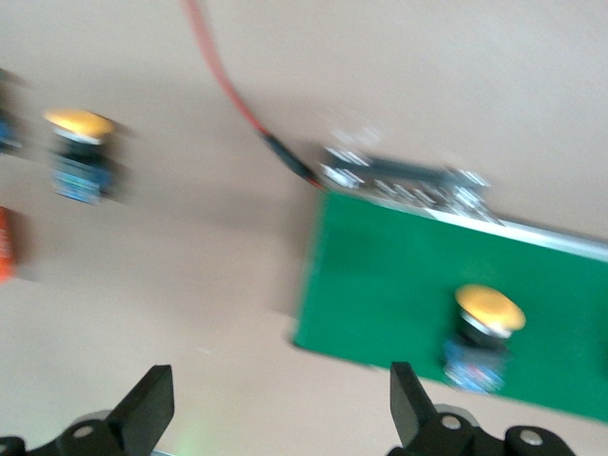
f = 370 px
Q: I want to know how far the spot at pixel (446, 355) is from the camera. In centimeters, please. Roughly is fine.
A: 31
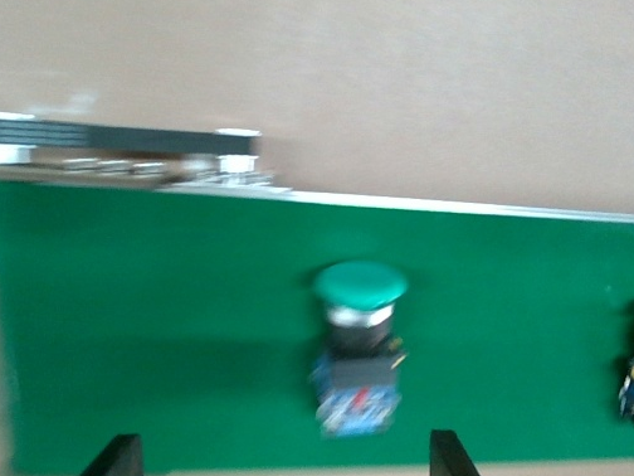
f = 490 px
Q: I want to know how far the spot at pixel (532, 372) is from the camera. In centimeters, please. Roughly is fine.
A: 27
